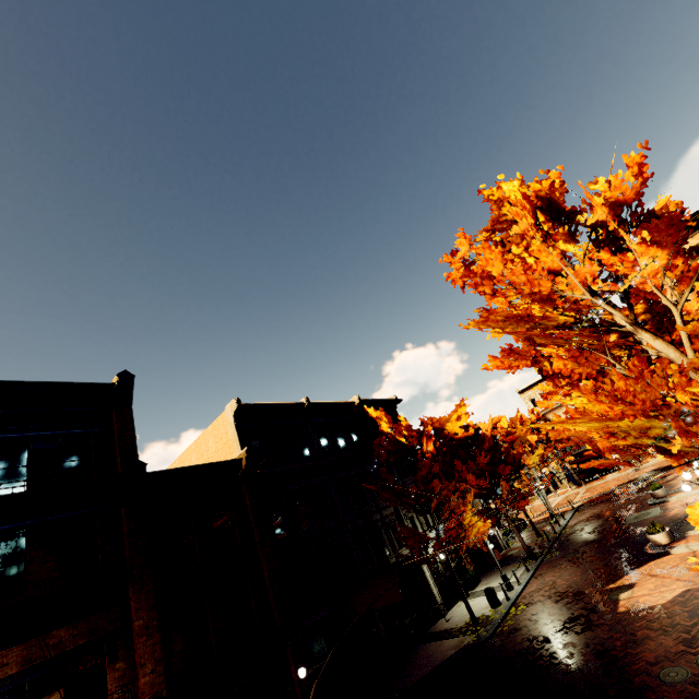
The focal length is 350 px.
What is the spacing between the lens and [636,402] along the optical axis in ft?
14.3

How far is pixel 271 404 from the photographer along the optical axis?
67.3 feet

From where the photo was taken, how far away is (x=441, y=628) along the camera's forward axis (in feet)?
62.2

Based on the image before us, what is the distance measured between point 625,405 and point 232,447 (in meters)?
17.9

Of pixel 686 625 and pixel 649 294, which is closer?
pixel 649 294

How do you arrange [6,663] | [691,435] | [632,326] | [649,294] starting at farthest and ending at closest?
1. [6,663]
2. [632,326]
3. [649,294]
4. [691,435]

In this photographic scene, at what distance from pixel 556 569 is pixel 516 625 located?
20.9 feet

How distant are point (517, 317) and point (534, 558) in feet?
77.4

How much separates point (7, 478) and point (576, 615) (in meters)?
21.7

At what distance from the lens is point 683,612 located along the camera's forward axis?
11438 millimetres

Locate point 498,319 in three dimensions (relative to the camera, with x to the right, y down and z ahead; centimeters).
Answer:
(305, -61, 714)

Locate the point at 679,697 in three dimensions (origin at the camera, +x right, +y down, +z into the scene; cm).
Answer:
(794, 836, 840)

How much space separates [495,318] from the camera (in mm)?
7129

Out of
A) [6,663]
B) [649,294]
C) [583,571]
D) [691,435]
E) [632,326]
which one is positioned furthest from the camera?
[583,571]

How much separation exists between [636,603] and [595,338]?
14.3 metres

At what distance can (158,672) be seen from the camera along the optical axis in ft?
35.8

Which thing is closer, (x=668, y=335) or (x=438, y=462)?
(x=668, y=335)

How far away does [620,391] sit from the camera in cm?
438

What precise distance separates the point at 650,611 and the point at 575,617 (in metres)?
2.88

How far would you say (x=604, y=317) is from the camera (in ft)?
22.7

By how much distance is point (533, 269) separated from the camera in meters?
6.56

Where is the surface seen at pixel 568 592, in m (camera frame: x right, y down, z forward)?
(10.45, 11.59, 16.67)
